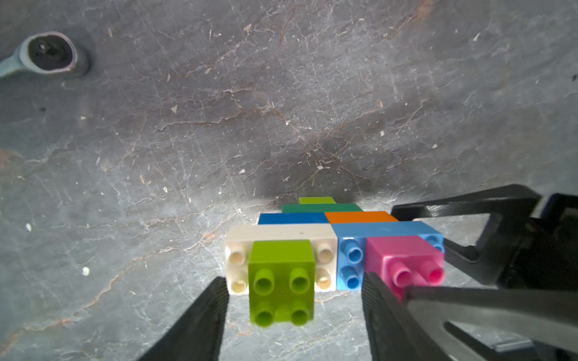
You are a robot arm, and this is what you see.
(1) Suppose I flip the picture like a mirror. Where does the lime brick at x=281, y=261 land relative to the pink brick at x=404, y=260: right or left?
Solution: right
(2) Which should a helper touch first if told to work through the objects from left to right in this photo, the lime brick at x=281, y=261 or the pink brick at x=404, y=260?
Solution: the lime brick
